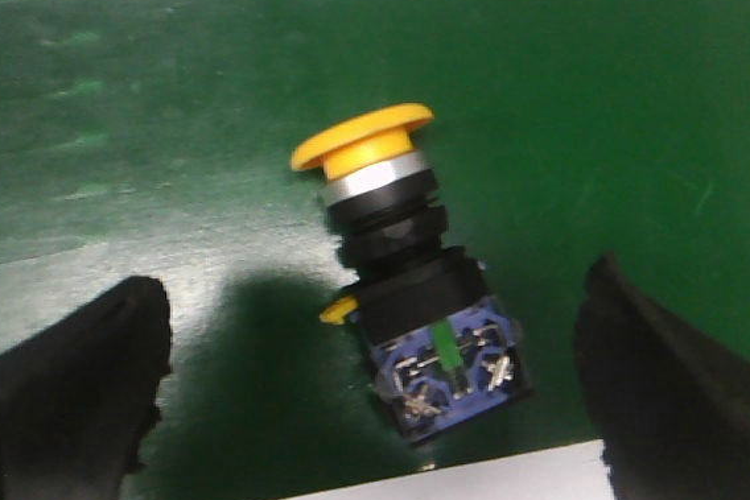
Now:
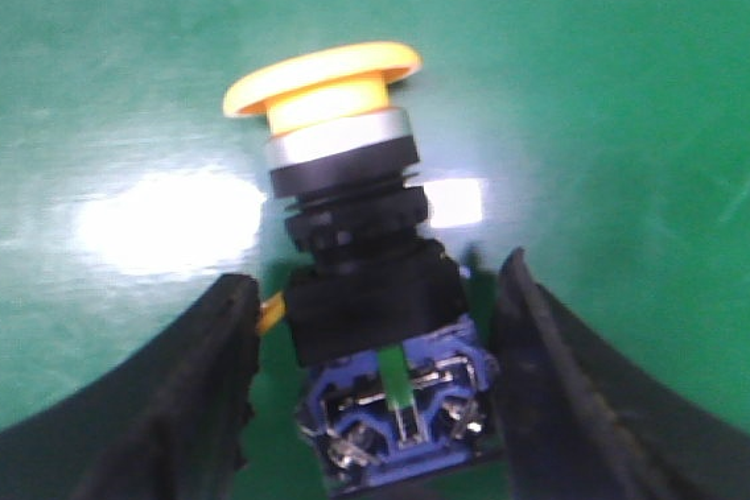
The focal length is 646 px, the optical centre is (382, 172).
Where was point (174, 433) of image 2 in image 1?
on the gripper
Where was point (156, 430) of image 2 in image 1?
on the gripper
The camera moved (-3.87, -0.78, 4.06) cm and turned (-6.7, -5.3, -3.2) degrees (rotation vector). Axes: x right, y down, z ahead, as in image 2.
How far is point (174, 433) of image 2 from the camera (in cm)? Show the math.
Same point in image 1: it moves with the camera, so can't triangulate
Estimated depth ≈ 8.1 cm
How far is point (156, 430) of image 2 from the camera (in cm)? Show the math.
Same point in image 1: it moves with the camera, so can't triangulate
Estimated depth ≈ 7.7 cm
